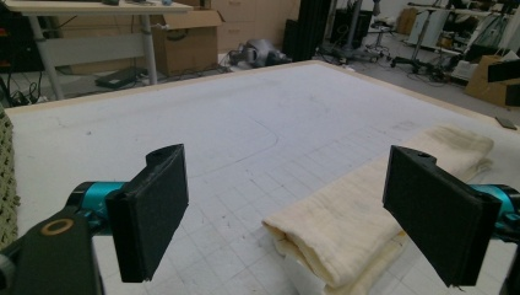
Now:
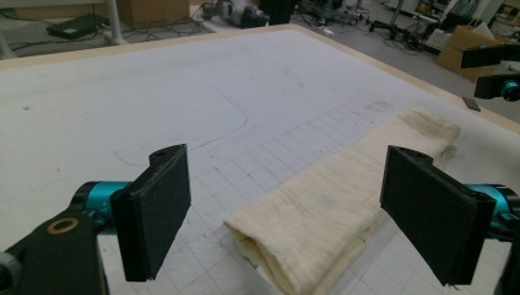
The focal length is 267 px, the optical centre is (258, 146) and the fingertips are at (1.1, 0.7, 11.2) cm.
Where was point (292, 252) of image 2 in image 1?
[329, 248]
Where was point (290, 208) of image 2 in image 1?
[324, 212]
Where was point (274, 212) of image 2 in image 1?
[308, 214]
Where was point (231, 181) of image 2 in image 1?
[266, 190]
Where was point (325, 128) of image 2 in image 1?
[353, 145]
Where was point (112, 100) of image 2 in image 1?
[157, 125]
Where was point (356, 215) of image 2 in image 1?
[389, 218]
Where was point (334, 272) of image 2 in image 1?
[372, 271]
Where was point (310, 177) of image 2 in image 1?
[342, 185]
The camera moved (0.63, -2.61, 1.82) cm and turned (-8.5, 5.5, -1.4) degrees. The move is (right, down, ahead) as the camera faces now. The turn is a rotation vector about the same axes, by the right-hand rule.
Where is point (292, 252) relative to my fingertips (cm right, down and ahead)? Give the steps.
In image 1: (329, 248)
Lens distortion: small
Corrected for the turn = (329, 248) rotated by (8.5, -5.5, 1.4) degrees = (298, 204)
Disparity in y = 204 - 252 = -48 px
Pixels from centre = 204 - 146 = 58 px
Depth = (focal length × move down - pixels from centre × move ahead) / disparity = (267 × (-2.61) - 58 × 1.82) / (-48) = (-696.87 - 105.56) / (-48) = -802.43 / (-48) = 16.7 cm
Right of the camera = (x - centre x) × depth / focal length = (292 - 258) × 16.7 / 267 = 2.1 cm
Down from the camera = (y - centre y) × depth / focal length = (252 - 146) × 16.7 / 267 = 6.6 cm
Offset = (right, down, depth) - fingertips = (2.1, 6.6, 16.7) - (1.1, 0.7, 11.2) = (1.0, 5.9, 5.5) cm
Between the fingers? no
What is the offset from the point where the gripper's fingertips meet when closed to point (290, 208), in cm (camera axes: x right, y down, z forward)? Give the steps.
In image 1: (324, 212)
Lens distortion: small
Corrected for the turn = (324, 212) rotated by (8.5, -5.5, 1.4) degrees = (295, 172)
Disparity in y = 172 - 208 = -36 px
Pixels from centre = 172 - 146 = 26 px
Depth = (focal length × move down - pixels from centre × move ahead) / disparity = (267 × (-2.61) - 26 × 1.82) / (-36) = (-696.87 - 47.32) / (-36) = -744.19 / (-36) = 20.7 cm
Right of the camera = (x - centre x) × depth / focal length = (290 - 258) × 20.7 / 267 = 2.5 cm
Down from the camera = (y - centre y) × depth / focal length = (208 - 146) × 20.7 / 267 = 4.8 cm
Offset = (right, down, depth) - fingertips = (2.5, 4.8, 20.7) - (1.1, 0.7, 11.2) = (1.4, 4.1, 9.5) cm
Between the fingers? no
